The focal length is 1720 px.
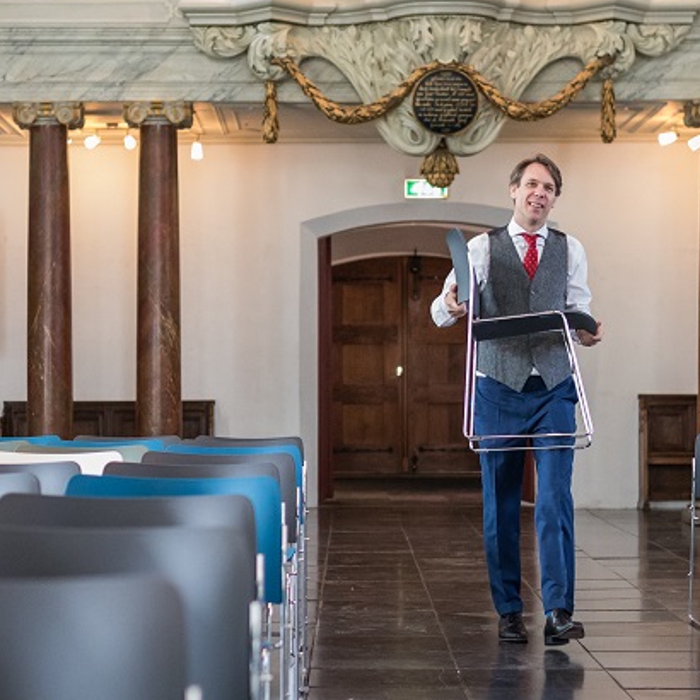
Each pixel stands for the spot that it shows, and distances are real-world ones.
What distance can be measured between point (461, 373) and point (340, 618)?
11.4m

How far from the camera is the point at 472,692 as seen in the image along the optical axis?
6.09 meters

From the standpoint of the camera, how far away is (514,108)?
13.3 meters

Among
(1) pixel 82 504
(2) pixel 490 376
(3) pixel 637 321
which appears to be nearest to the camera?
(1) pixel 82 504

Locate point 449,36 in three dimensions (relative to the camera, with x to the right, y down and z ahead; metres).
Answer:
(0.75, -2.33, 12.98)

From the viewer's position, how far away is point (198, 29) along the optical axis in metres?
13.3

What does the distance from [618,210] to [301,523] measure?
402 inches

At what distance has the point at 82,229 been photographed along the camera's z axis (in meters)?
16.3

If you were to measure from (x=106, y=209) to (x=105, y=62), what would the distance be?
2.99 metres

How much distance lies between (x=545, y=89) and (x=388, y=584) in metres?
5.16

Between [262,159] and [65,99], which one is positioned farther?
[262,159]

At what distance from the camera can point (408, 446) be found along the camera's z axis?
19912mm

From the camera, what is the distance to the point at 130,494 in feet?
14.1

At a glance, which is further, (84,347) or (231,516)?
(84,347)

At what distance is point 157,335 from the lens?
13859 millimetres

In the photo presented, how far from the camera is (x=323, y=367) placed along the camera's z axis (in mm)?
16447

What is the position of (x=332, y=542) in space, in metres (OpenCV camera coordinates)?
(-0.13, 1.40, 12.48)

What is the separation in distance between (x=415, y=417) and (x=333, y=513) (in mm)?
4690

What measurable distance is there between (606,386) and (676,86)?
3.60 metres

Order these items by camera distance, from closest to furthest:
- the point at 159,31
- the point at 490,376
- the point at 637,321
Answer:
the point at 490,376 → the point at 159,31 → the point at 637,321

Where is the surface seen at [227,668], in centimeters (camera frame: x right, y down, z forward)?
(-22, 57, 305)

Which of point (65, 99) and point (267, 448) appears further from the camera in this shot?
point (65, 99)

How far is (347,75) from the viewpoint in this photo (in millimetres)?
13361
